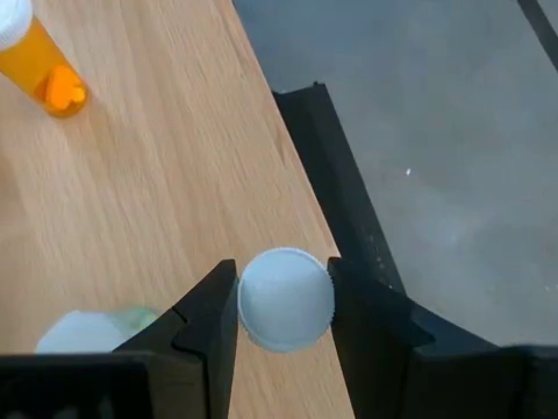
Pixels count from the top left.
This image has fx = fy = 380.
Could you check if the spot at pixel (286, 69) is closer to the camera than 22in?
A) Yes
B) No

B

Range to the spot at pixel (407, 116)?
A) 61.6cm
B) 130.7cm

B

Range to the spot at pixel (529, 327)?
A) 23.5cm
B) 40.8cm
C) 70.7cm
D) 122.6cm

D

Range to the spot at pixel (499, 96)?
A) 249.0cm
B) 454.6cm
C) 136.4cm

C

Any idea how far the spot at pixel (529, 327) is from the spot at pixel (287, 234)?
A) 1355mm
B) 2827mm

A

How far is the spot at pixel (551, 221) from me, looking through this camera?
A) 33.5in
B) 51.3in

B

